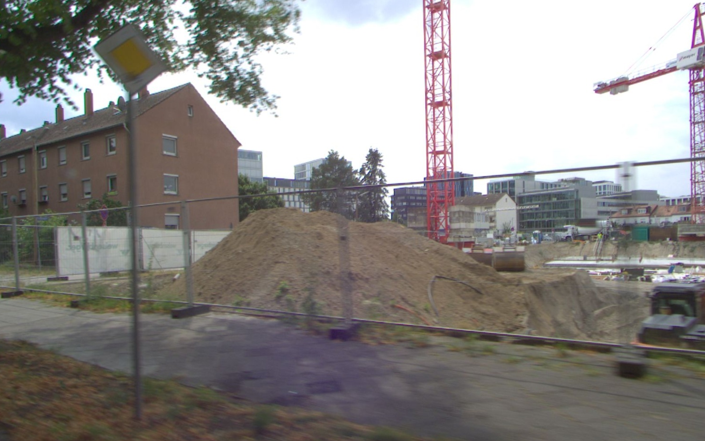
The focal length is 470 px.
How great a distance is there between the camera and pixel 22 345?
602 centimetres

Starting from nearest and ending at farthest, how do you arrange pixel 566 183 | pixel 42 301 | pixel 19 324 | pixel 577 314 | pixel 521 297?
pixel 566 183 → pixel 19 324 → pixel 42 301 → pixel 521 297 → pixel 577 314

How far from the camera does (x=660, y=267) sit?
5648 cm

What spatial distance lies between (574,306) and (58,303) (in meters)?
19.0

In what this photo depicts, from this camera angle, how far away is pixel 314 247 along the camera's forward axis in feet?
50.0

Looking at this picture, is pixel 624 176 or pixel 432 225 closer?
pixel 624 176

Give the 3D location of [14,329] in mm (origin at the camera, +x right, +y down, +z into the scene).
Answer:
(-5598, 1743, 7719)

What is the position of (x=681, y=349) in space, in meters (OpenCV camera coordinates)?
(6.93, 2.60, 9.58)

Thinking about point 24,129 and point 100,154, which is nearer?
point 100,154

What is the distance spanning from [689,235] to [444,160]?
53.3 meters

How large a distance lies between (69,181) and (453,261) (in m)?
32.2

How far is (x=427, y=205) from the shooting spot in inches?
1764

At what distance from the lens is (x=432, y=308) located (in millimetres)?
14889

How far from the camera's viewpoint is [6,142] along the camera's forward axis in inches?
1987

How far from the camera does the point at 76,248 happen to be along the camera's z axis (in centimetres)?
1841

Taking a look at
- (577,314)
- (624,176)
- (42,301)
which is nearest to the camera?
(624,176)

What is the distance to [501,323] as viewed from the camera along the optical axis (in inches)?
615

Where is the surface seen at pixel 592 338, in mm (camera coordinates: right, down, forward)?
(10054, 4748, 19142)

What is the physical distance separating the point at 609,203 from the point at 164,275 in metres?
17.8

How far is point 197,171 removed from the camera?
119 feet

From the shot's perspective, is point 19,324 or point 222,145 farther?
point 222,145

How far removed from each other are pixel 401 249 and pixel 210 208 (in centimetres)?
2383

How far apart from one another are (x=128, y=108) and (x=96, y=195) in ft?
116
